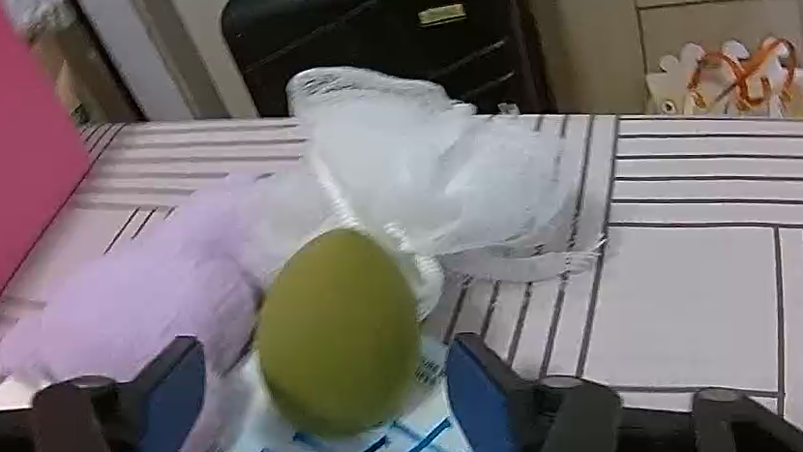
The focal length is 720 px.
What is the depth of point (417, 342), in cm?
15.1
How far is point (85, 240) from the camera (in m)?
0.309
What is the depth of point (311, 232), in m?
0.193
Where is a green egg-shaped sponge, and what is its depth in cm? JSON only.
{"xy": [338, 337], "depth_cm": 13.9}
